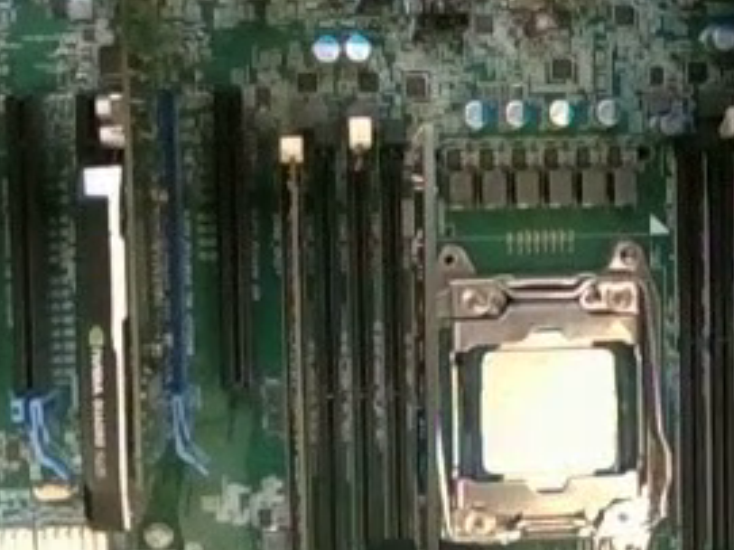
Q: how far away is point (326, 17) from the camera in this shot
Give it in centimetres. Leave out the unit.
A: 32.6
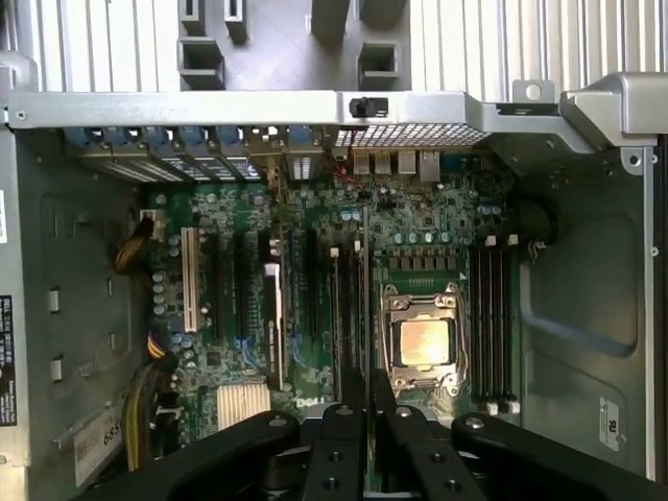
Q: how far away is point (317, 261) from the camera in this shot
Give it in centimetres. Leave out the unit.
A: 35.5
